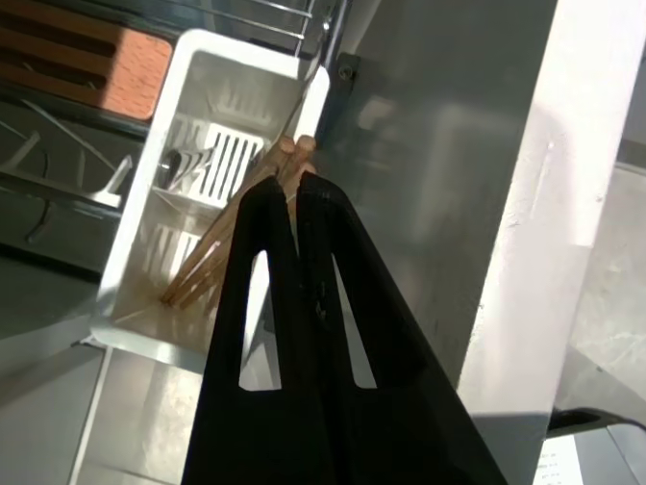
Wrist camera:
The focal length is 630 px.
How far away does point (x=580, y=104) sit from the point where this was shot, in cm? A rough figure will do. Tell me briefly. The distance from the camera to point (x=580, y=104) is 11 centimeters.
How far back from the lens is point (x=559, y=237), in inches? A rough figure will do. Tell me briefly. Seen from the camera, point (x=559, y=237) lies at a depth of 4 inches.
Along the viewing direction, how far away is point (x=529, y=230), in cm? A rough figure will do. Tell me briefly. The estimated depth of point (x=529, y=230) from the camera is 11 centimeters.
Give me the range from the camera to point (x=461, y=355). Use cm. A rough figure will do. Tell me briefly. The distance from the camera to point (x=461, y=355) is 11 centimeters.
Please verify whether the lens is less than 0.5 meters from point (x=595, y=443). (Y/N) N
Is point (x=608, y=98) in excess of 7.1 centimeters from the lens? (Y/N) Y
